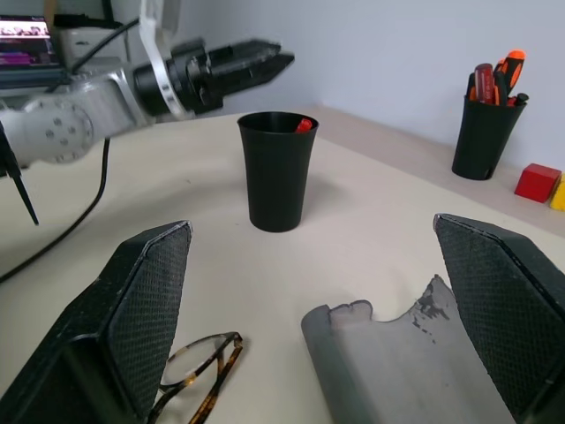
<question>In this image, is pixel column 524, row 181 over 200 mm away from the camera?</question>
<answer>yes</answer>
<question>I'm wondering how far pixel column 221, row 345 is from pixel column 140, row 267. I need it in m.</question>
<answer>0.204 m</answer>
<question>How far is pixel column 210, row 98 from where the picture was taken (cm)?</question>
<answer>31.6 cm</answer>
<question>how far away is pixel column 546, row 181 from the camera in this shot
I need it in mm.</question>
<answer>477 mm</answer>
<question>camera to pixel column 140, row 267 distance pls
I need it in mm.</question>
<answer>68 mm</answer>
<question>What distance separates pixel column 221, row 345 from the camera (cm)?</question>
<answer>25.2 cm</answer>
